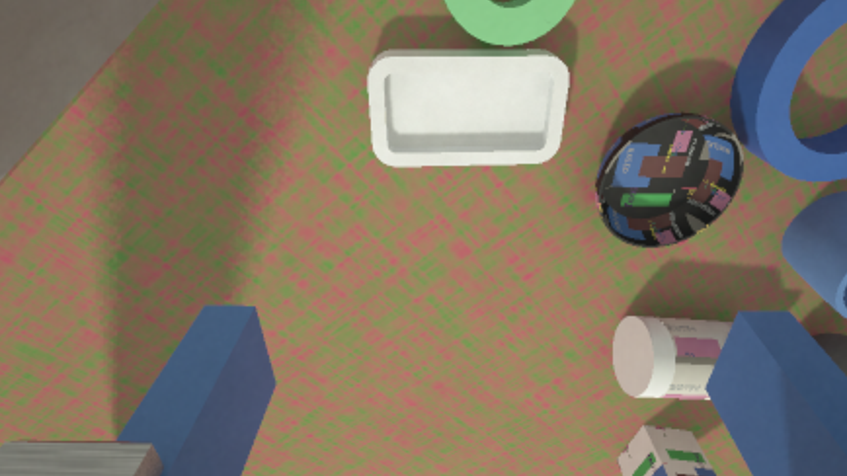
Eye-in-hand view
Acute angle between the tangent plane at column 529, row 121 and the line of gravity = 90°
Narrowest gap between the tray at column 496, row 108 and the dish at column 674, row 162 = 1 inch
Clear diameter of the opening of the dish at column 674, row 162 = 3 inches
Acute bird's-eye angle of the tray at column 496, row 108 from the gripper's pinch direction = 0°
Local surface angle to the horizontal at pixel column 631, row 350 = 90°
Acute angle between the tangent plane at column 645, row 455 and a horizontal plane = 89°
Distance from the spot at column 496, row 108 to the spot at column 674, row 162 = 4 inches
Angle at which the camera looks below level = 57°
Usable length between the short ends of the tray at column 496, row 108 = 3 inches
